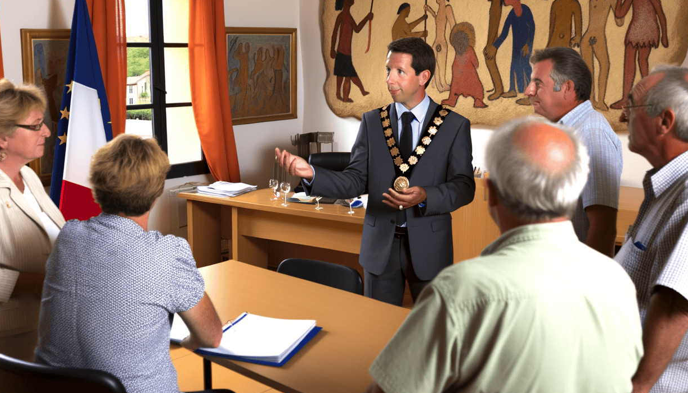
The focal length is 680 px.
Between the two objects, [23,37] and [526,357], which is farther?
[23,37]

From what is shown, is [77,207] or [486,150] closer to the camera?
[486,150]

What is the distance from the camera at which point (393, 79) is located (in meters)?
2.87

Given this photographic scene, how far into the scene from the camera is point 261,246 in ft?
17.6

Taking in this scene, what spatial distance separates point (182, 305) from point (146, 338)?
0.40ft

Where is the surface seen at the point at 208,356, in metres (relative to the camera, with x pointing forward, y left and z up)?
(1.96, 0.39, -0.46)

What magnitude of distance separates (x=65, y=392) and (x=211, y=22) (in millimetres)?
4105

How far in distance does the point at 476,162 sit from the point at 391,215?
7.67 ft

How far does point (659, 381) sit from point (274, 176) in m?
4.41

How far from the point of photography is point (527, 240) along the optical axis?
1.23 meters

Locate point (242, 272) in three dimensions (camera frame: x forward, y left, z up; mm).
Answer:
(2861, 427, -319)

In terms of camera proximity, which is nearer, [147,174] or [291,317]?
[147,174]

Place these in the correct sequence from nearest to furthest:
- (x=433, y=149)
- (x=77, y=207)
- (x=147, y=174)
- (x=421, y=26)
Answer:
(x=147, y=174), (x=433, y=149), (x=77, y=207), (x=421, y=26)

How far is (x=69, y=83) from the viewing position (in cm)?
429

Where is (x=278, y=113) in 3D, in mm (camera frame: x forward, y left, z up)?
(6101, 583, 733)

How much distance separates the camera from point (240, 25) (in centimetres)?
571

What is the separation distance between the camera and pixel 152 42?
5250mm

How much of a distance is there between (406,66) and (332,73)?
3.20 metres

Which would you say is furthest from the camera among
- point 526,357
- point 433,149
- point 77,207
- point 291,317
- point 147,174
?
point 77,207

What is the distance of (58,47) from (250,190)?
167 cm

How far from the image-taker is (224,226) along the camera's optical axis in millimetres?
5587

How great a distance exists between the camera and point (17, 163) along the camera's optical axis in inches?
90.3

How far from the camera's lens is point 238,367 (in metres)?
1.94
